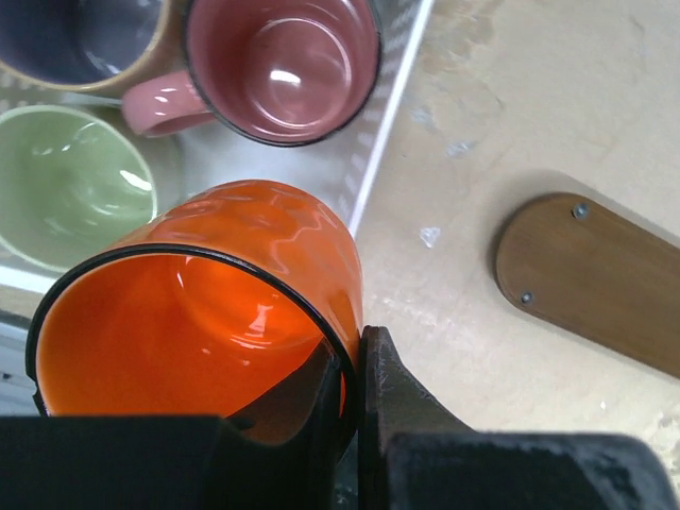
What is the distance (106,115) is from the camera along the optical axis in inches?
9.75

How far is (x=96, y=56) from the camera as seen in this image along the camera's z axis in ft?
0.995

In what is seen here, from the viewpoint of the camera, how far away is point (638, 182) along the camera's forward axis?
355mm

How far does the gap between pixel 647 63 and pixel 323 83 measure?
250mm

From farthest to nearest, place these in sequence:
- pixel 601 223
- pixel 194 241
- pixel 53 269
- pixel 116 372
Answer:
1. pixel 601 223
2. pixel 53 269
3. pixel 116 372
4. pixel 194 241

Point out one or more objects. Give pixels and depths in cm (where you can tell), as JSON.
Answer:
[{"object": "green bowl", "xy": [56, 181], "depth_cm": 29.7}, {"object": "pink mug", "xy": [279, 64], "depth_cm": 30.7}, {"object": "dark mug", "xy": [56, 37]}, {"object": "orange cup", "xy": [194, 308], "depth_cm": 18.5}]

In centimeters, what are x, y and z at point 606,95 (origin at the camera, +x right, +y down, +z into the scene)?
(20.6, -12.4, 33.4)

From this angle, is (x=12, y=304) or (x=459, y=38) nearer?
(x=459, y=38)

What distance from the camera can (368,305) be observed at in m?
0.374

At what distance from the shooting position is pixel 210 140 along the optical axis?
0.329 meters

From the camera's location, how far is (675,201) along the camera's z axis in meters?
0.362

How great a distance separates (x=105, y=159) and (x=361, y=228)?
0.182 metres

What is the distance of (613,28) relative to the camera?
0.320 m

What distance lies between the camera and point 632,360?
407mm

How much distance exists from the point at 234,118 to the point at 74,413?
13.8cm

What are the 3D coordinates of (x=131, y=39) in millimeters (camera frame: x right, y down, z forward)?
(-131, -136, 302)

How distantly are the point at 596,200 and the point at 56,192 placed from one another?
1.276 feet

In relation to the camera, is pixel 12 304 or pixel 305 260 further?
pixel 12 304
